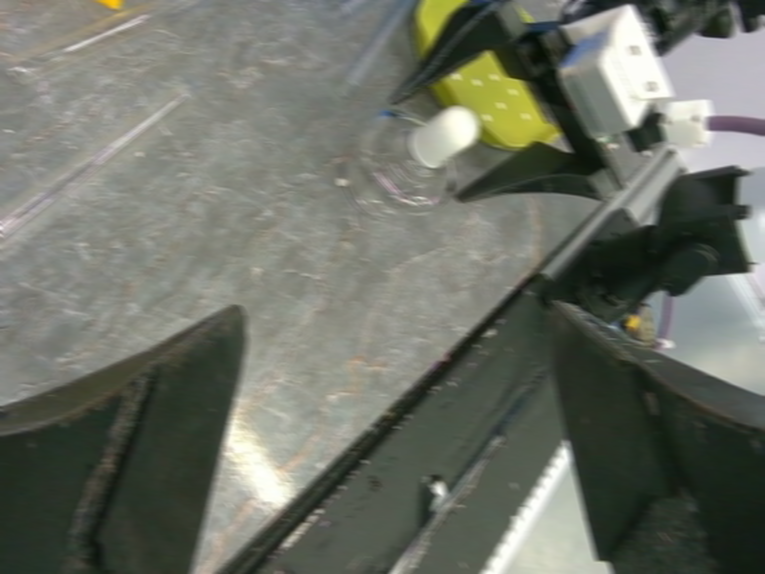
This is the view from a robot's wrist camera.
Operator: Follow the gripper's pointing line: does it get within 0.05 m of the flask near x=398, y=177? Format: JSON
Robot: {"value": false}
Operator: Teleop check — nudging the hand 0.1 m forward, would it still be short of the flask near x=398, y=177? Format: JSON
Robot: {"value": true}
